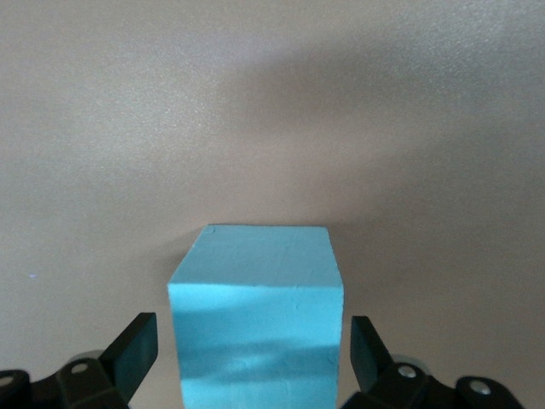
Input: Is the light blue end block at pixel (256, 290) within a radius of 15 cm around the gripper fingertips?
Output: Yep.
